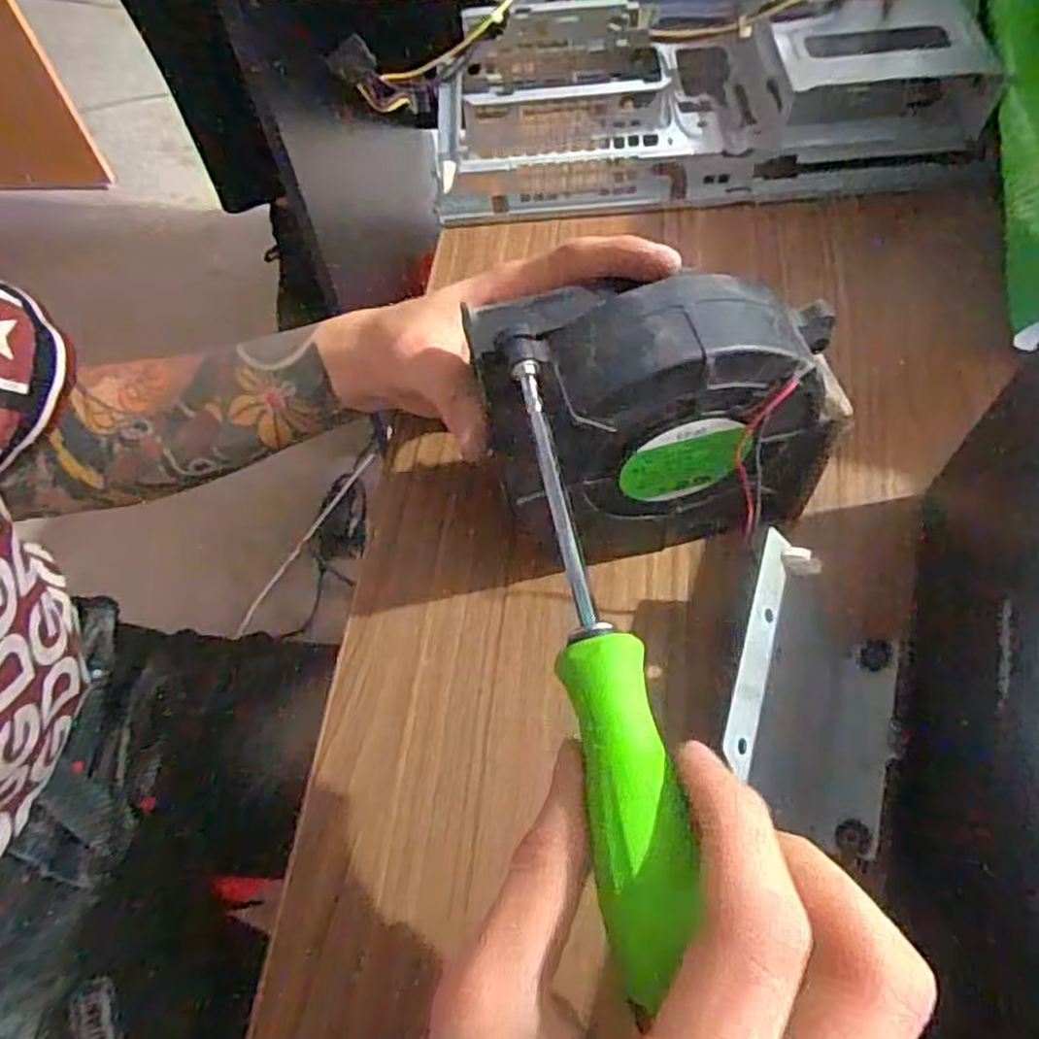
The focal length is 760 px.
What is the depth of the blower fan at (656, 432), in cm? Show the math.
Edges: (492, 450), (835, 376)
Physical span ~ 12.8 cm
Span in pixels = sqrt((835 - 492)**2 + (450 - 376)**2) = 351 px
Depth = focal length * physical span / span in pixels = 760 * 12.8 / 351 = 27.7 cm
